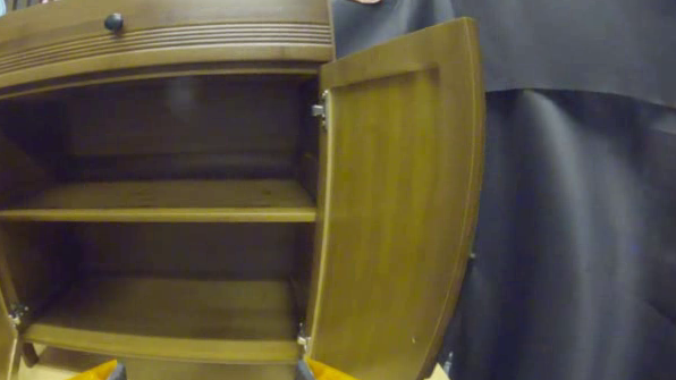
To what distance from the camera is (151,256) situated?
76.0 cm

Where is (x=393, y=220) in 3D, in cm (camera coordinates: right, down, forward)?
(5.1, 3.0, 33.0)

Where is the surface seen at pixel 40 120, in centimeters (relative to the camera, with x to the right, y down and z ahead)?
(-56.1, -17.9, 52.0)

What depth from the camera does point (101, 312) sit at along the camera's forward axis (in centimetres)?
56.8

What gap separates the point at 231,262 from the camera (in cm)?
81.5

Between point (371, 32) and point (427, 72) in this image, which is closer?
point (427, 72)

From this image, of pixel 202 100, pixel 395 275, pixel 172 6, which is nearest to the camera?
pixel 395 275

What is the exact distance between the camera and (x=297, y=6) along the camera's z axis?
1.430 ft

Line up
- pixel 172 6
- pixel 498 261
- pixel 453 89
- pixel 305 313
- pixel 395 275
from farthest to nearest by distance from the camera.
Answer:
pixel 498 261, pixel 305 313, pixel 172 6, pixel 395 275, pixel 453 89

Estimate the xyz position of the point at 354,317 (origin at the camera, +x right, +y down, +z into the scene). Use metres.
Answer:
(0.027, 0.164, 0.401)

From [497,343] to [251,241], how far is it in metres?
0.788

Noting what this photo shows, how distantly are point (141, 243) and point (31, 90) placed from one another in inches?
20.18

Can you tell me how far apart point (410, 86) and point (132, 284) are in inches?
30.12

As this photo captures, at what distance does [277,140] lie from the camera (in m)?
0.780

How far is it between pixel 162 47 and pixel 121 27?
0.070 m

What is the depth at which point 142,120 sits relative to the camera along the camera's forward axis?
2.266ft

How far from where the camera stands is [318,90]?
489 millimetres

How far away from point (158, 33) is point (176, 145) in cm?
37.6

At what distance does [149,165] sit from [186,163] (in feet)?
0.281

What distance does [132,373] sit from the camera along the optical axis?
0.523 metres

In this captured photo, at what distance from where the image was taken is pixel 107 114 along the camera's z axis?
66.0 cm

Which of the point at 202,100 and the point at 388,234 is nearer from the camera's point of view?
the point at 388,234

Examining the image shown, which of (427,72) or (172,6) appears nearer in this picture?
(427,72)
